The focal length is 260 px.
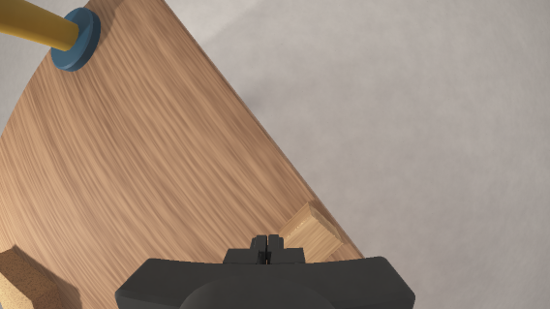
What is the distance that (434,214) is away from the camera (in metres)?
1.179

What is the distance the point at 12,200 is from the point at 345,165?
3.987 feet

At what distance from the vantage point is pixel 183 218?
0.265m

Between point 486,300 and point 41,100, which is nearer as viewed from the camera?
point 41,100

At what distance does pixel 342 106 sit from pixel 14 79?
2540 millimetres

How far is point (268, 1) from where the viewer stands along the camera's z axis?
45.09 inches

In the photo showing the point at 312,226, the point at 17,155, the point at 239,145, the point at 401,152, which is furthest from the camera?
the point at 401,152

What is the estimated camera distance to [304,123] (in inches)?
46.57

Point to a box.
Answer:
(31, 284)

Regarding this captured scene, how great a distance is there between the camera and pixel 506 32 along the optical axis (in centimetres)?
105.8

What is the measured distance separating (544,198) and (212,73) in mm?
2275

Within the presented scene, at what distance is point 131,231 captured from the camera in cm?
27.1

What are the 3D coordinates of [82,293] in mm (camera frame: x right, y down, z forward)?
(-309, 224, 288)

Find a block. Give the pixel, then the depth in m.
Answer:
(311, 234), 0.215 m

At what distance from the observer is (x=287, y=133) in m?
1.191

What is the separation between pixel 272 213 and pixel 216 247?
0.075 meters

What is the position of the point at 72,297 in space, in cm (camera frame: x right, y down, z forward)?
(-34.6, 24.6, 29.1)

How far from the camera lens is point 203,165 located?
0.259m

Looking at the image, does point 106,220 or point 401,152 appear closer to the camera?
point 106,220
